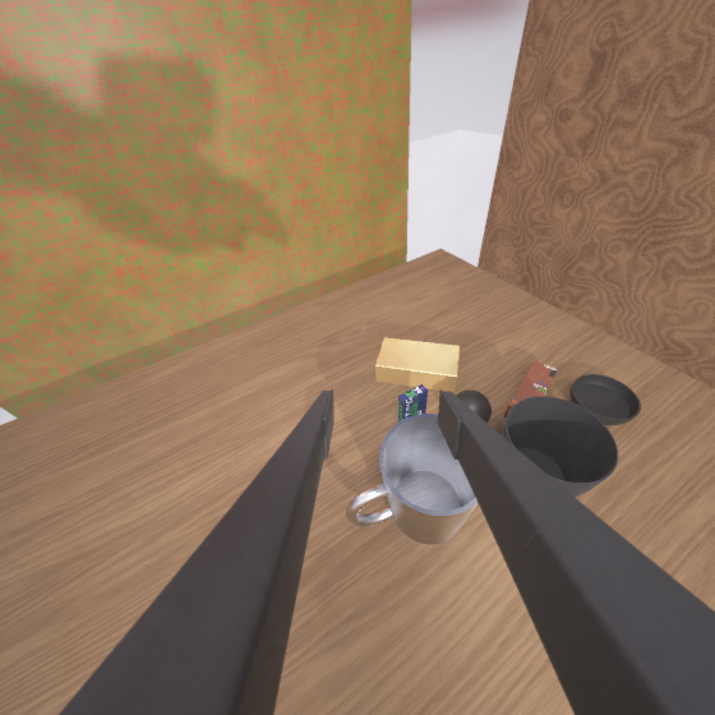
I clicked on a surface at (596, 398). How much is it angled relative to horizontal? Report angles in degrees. 0
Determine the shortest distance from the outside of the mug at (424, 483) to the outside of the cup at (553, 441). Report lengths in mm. 30
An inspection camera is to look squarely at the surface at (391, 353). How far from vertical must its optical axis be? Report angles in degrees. 0
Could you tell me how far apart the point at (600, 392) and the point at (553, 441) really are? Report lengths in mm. 113
